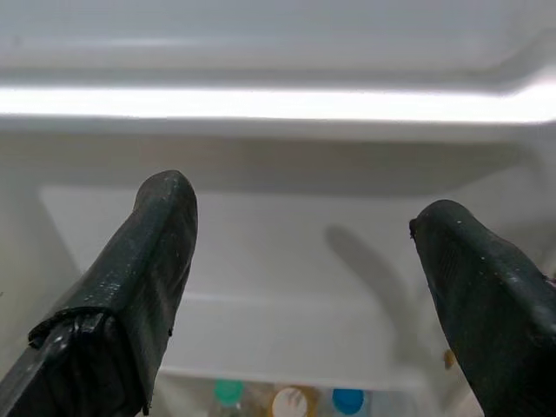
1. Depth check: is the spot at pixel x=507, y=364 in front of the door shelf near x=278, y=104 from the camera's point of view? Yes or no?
Yes.
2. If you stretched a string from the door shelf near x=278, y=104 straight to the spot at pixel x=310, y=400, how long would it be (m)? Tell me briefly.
Best guess: 0.331 metres.
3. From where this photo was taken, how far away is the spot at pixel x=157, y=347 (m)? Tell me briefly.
0.069 metres from the camera.
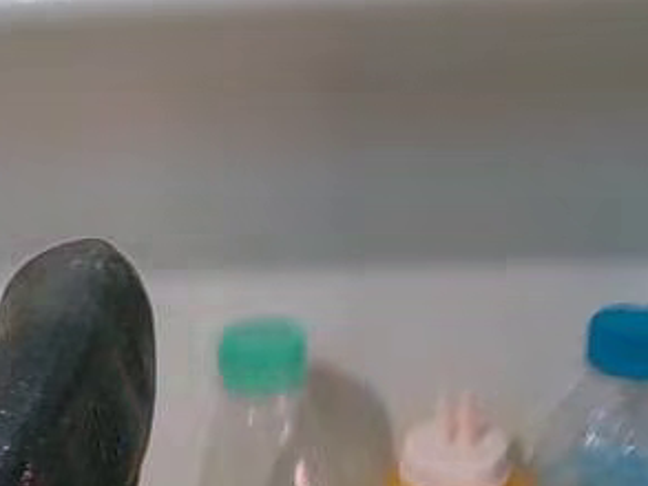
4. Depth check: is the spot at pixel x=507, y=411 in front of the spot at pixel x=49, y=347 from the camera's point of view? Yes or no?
No.
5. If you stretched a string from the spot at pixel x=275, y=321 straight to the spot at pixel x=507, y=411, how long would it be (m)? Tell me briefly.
Best guess: 0.084 metres.
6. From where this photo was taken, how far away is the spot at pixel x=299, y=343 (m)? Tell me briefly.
0.288 metres from the camera.
